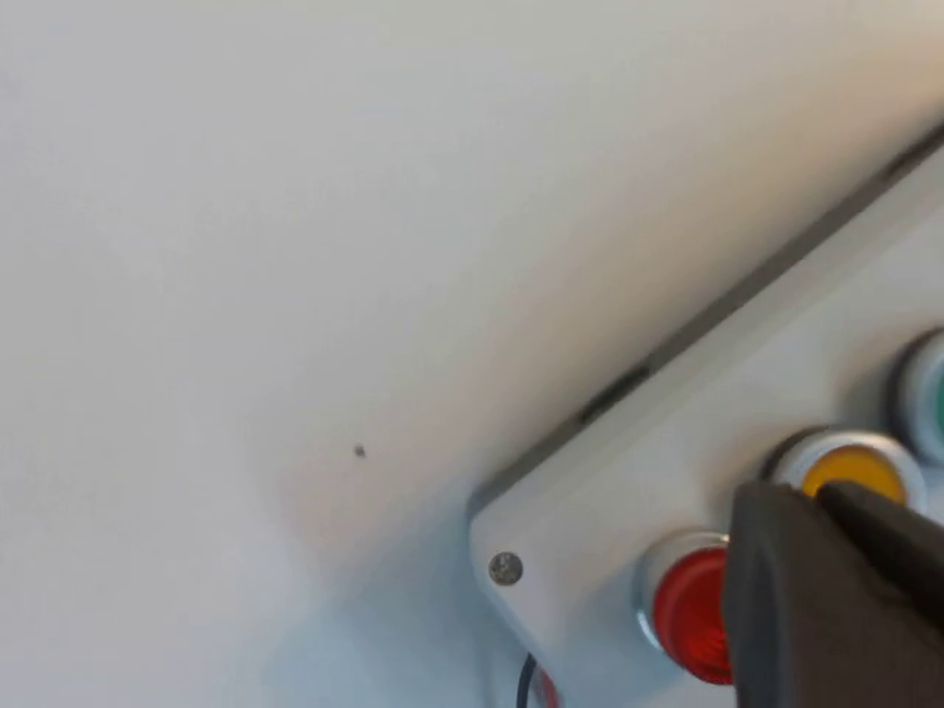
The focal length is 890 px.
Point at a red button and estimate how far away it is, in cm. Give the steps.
Pixel: (686, 608)
Endpoints: (687, 554), (693, 674)
Apparent span = √((693 − 687)² + (674 − 554)²) = 120 px
Real span ≈ 2.4 cm
Depth = focal length × real span ÷ apparent span = 890 × 2.4 ÷ 120 = 17.8 cm
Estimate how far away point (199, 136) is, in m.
0.255
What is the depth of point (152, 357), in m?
0.262
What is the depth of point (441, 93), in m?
0.254
